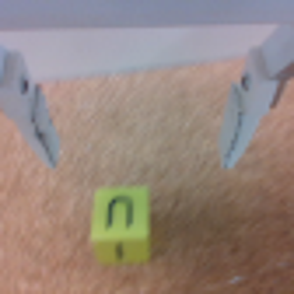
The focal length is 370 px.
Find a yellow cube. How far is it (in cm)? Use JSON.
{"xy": [120, 218], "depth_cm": 22.3}
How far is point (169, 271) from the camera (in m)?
0.24
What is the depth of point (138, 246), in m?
0.23
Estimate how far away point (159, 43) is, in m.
0.35
